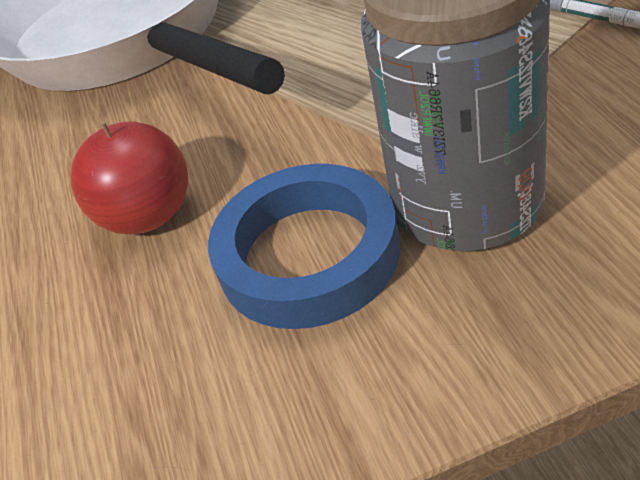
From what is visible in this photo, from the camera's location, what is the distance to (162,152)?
44.4cm

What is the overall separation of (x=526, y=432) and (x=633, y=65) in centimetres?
28.7

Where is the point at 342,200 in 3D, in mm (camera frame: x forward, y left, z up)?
(445, -13, 24)

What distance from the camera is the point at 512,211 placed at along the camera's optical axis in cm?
39.0

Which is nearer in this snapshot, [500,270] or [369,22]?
[369,22]

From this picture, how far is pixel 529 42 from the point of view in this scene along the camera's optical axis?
326mm

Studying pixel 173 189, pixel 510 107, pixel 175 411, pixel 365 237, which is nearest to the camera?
pixel 510 107

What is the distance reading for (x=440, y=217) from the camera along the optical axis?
392 mm

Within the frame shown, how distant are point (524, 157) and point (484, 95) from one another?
52 millimetres

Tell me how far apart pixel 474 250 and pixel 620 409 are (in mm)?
112

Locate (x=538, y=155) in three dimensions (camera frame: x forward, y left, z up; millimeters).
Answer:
(380, -112, 43)

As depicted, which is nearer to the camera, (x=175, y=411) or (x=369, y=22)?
(x=369, y=22)

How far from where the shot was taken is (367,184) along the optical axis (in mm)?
431

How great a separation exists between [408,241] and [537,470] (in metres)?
0.864

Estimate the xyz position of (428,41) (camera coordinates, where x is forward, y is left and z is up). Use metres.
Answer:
(0.321, -0.047, 0.085)

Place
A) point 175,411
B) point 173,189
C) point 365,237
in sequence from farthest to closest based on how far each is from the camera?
point 173,189, point 365,237, point 175,411

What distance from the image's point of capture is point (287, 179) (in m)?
0.449

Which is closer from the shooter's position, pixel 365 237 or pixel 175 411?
pixel 175 411

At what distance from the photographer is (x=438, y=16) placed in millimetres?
312

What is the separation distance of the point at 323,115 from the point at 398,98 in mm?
181

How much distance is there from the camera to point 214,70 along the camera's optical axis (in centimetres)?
49.1

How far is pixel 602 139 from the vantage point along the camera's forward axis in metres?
0.455
